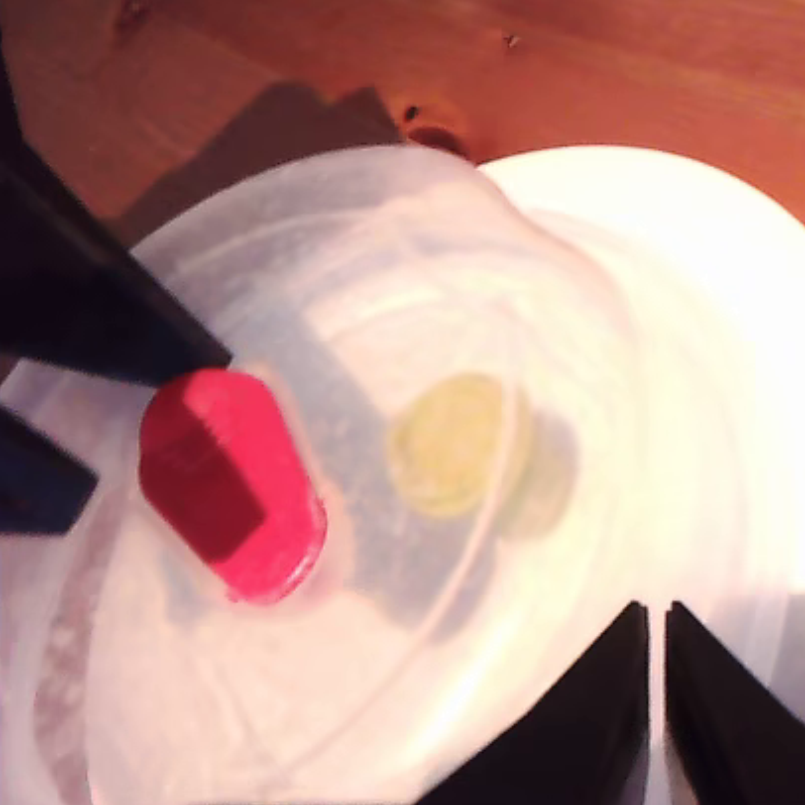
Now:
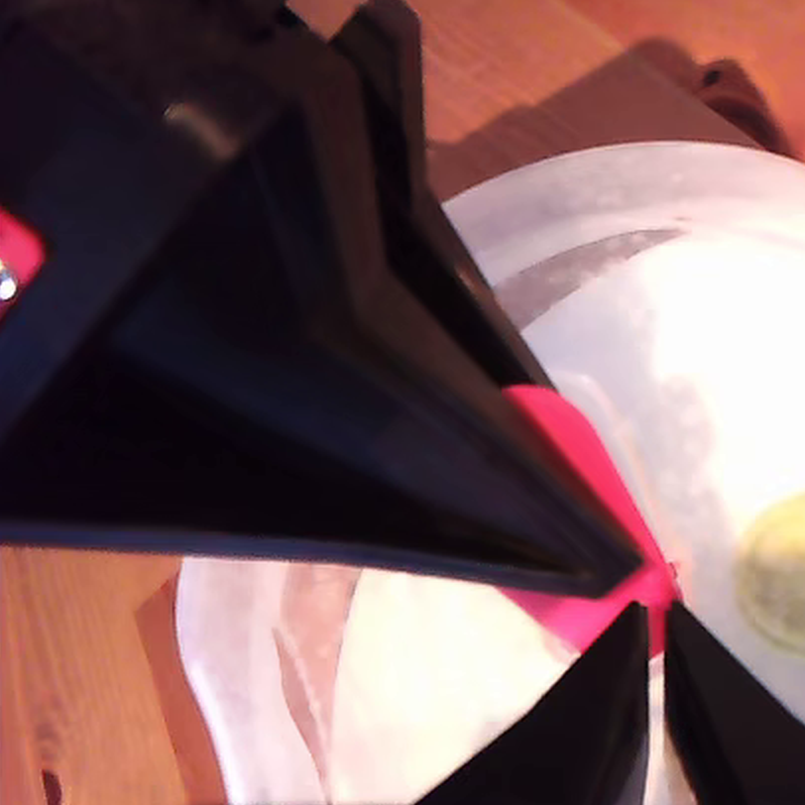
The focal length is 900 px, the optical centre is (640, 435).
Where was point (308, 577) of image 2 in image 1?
[52, 627]
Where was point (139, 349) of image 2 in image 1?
out of view
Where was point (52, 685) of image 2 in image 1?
out of view
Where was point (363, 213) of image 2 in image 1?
moved
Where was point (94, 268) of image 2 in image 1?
moved
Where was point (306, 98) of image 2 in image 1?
moved
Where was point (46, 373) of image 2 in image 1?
moved
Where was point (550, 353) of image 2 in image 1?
[266, 370]
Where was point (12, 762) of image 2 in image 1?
out of view
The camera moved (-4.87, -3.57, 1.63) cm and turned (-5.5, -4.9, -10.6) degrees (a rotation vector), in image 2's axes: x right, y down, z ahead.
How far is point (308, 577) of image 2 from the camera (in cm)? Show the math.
Same point in image 1: (52, 627)
Lens distortion: small
With the camera's turn undone = (52, 627) rotated by (5.5, 4.9, 10.6) degrees = (145, 434)
Disparity in x = 145 - 308 = -163 px
Pixels from centre = 145 - 640 = -495 px
Depth = (focal length * move right - pixels from centre * move ahead) / disparity = (900 * (-4.87) - (-495) * 1.63) / (-163) = (-4383 - (-806.85)) / (-163) = -3576.15 / (-163) = 21.9 cm
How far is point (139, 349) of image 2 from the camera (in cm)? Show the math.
Same point in image 1: out of view, so can't triangulate
Depth: about 9.6 cm
